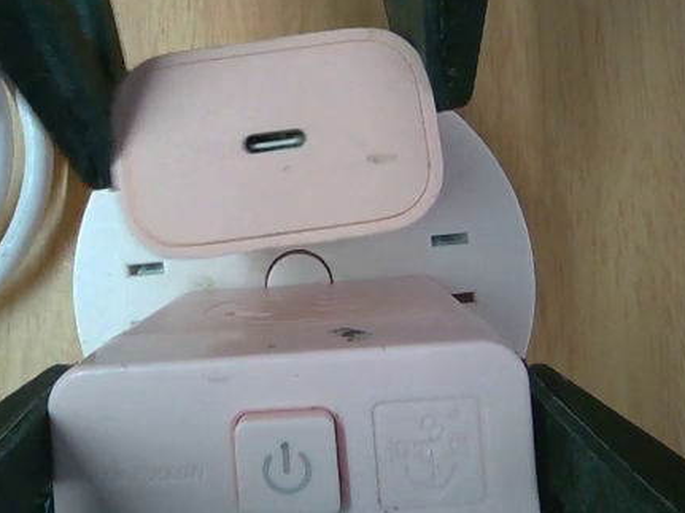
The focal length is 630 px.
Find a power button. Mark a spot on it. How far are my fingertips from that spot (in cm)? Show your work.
Where the fingertips would meet: pixel (298, 399), depth ~ 9.5 cm
Power button: pixel (286, 448), depth ~ 7.3 cm
Forward = object depth - fingertip depth = 7.3 - 9.5 = -2.2 cm
Right of the fingertips ~ -0.1 cm
Down from the fingertips ~ -0.2 cm
Distance = sqrt(forward**2 + right**2 + down**2) = sqrt((-2.2)**2 + (-0.1)**2 + (-0.2)**2) = 2.2 cm
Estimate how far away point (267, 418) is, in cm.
7.3
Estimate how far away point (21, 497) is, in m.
0.07
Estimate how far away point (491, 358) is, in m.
0.07
